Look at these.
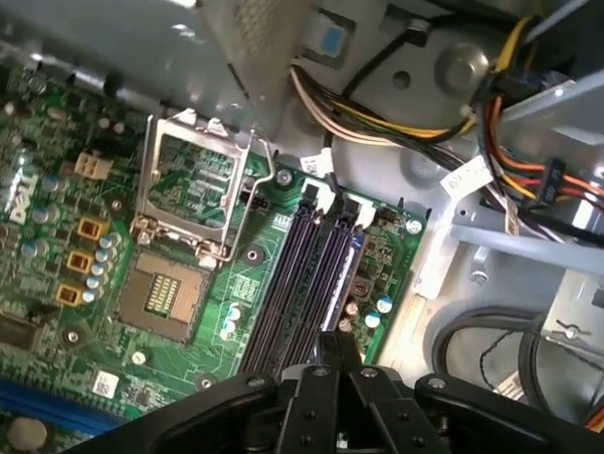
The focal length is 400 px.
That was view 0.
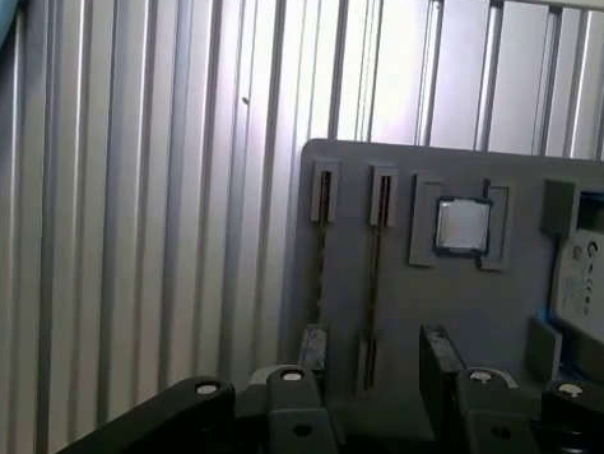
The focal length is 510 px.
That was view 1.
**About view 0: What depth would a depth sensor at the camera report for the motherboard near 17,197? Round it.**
The depth is 21 centimetres.

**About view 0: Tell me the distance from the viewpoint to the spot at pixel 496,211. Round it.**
Approximately 21 centimetres.

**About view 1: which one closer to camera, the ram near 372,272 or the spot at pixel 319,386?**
The spot at pixel 319,386 is nearer the lens.

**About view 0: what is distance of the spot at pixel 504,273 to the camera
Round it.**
Somewhere near 22 centimetres.

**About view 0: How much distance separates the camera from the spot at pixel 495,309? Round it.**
It's about 22 centimetres away.

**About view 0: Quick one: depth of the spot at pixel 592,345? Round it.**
It's 17 centimetres away.

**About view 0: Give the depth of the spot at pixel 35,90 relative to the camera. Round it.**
That's 20 centimetres.

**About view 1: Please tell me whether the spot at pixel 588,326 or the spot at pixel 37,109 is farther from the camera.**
The spot at pixel 37,109.

